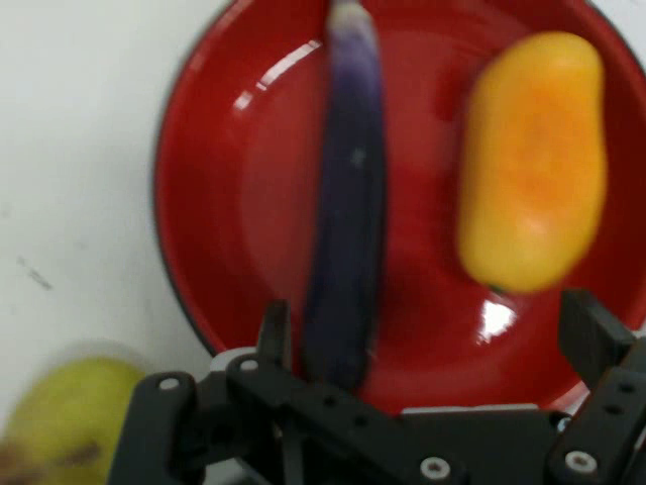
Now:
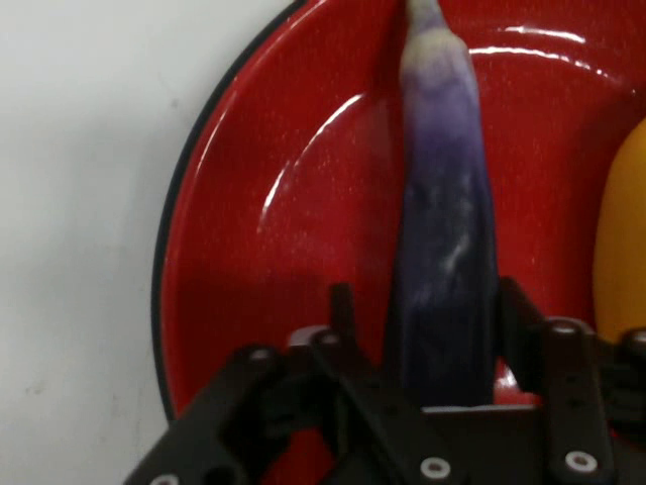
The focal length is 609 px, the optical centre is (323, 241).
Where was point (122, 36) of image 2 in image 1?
[158, 13]
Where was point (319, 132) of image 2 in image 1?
[281, 76]
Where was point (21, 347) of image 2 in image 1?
[83, 212]
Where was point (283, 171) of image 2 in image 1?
[255, 101]
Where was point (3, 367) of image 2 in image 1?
[70, 224]
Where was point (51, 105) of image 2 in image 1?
[111, 57]
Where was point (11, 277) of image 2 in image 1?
[79, 167]
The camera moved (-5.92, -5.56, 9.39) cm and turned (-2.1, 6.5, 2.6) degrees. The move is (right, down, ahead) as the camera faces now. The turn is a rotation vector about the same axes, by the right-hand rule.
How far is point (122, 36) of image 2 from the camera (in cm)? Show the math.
In image 1: (158, 13)
Lens distortion: small
Corrected for the turn = (158, 13) rotated by (2.1, -6.5, -2.6) degrees = (67, -13)
Disparity in x = 67 - 122 = -55 px
Pixels from centre = 67 - 323 = -256 px
Depth = (focal length * move right - pixels from centre * move ahead) / disparity = (609 * (-5.92) - (-256) * 9.39) / (-55) = (-3605.28 - (-2403.84)) / (-55) = -1201.44 / (-55) = 21.8 cm
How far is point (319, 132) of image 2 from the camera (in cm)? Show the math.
In image 1: (281, 76)
Lens distortion: small
Corrected for the turn = (281, 76) rotated by (2.1, -6.5, -2.6) degrees = (202, 53)
Disparity in x = 202 - 319 = -117 px
Pixels from centre = 202 - 323 = -121 px
Depth = (focal length * move right - pixels from centre * move ahead) / disparity = (609 * (-5.92) - (-121) * 9.39) / (-117) = (-3605.28 - (-1136.19)) / (-117) = -2469.09 / (-117) = 21.1 cm
